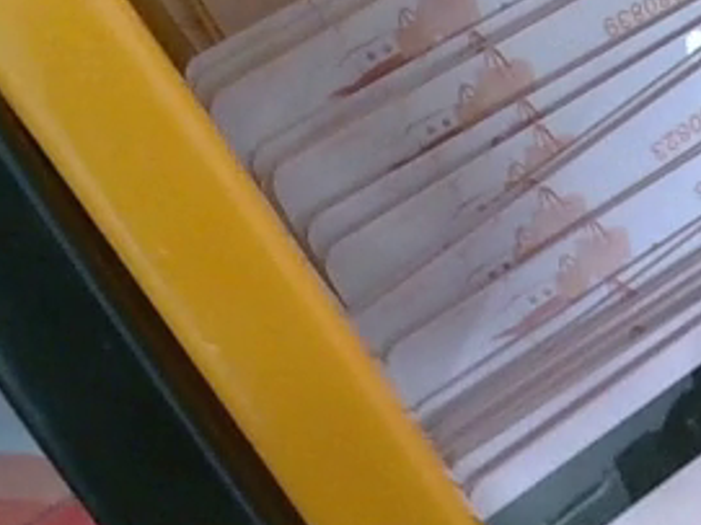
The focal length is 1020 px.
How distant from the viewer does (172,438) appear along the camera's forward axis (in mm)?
77

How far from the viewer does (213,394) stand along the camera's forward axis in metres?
0.080

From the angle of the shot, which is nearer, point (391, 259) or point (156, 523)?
point (156, 523)

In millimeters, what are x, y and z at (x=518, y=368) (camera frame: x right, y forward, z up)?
(21, 127, -13)

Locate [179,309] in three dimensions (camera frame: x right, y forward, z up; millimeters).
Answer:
(-12, 78, -4)

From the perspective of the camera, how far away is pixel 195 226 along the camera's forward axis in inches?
3.07

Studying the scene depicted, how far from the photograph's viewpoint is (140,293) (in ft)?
0.261

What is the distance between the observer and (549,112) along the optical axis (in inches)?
4.97

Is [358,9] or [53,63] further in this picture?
[358,9]

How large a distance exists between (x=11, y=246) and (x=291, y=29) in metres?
0.057

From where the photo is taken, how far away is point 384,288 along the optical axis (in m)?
0.124

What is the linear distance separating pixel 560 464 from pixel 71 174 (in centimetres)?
7.5

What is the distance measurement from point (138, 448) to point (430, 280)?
55 millimetres

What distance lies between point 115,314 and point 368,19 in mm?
61

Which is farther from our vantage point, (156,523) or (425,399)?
(425,399)

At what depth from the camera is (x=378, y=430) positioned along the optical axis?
3.12 inches

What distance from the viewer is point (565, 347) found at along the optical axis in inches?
5.00

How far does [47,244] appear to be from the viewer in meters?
0.077

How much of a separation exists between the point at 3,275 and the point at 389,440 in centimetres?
3.0

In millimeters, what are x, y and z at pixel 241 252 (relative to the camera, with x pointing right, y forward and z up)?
(-8, 78, 1)

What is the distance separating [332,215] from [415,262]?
1.1 centimetres
